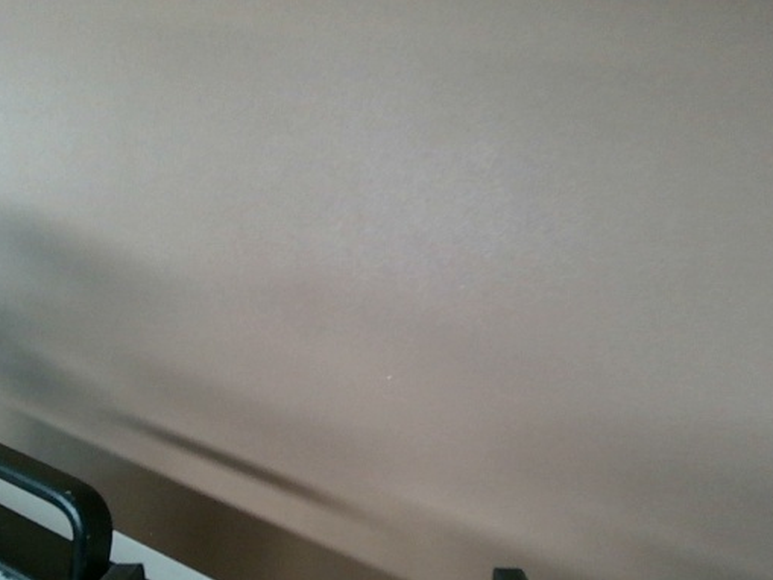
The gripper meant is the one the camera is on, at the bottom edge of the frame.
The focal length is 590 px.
Q: lateral offset of the wide black handle @ (82, 506) from the end effector's fingertips.
Answer: Left 3 inches
Is the wide black handle @ (82, 506) beyond where the jaws end up after a 0.74 inches advance along their pointing direction? Reply YES or NO.
Answer: YES
